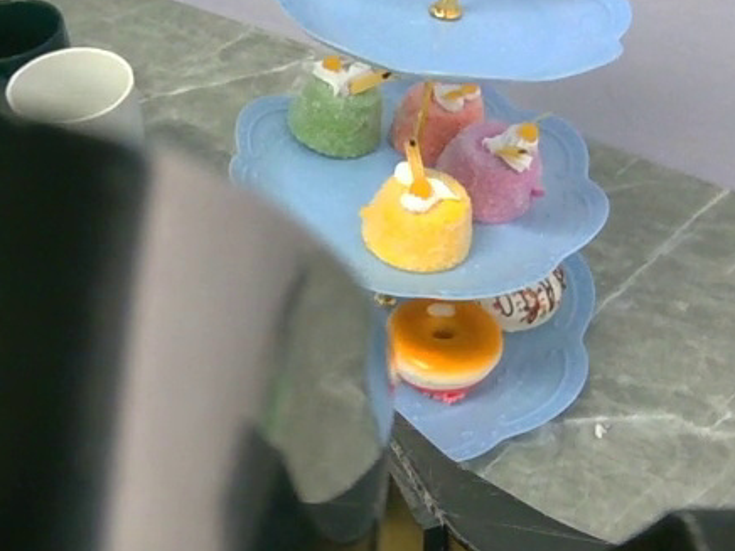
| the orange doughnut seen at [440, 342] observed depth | 42.0 cm |
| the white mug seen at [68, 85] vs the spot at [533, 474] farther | the white mug seen at [68, 85] |
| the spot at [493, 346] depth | 42.6 cm |
